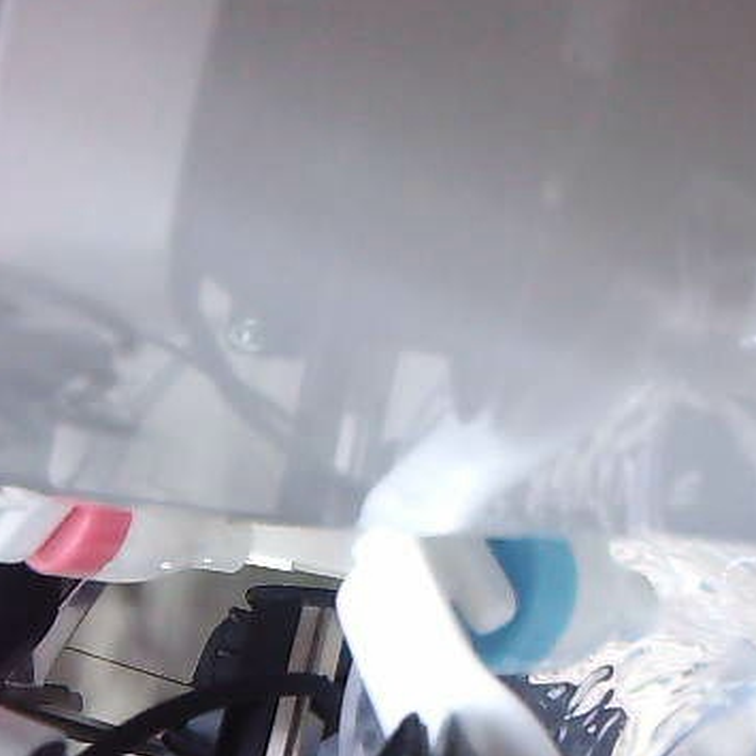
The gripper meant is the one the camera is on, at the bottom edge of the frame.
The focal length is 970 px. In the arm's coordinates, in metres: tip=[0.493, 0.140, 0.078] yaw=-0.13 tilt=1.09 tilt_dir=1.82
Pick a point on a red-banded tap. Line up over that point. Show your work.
Red-banded tap: pixel (79, 531)
Going straight down, the gripper lands at: (435, 726)
Offset right in the picture ≈ -0.108 m
Offset up in the picture ≈ 0.036 m
Picture right, in the arm's axes = (cos(yaw), sin(yaw)) = (cos(-0.13), sin(-0.13)) = (0.992, -0.130)
Picture up, in the arm's axes = (-sin(yaw), cos(yaw)) = (0.130, 0.992)
Move = offset right · picture right + offset up · picture up = -0.108 · (0.992, -0.130) + 0.036 · (0.130, 0.992) = (-0.102, 0.050) m
Goal = tip + move = (0.493, 0.140) + (-0.102, 0.050) = (0.391, 0.190) m
Length of the move = √((-0.102)² + 0.050²) = 0.114 m
Lined up before moving (within 0.02 m)? 0.114 ≥ 0.02, so no
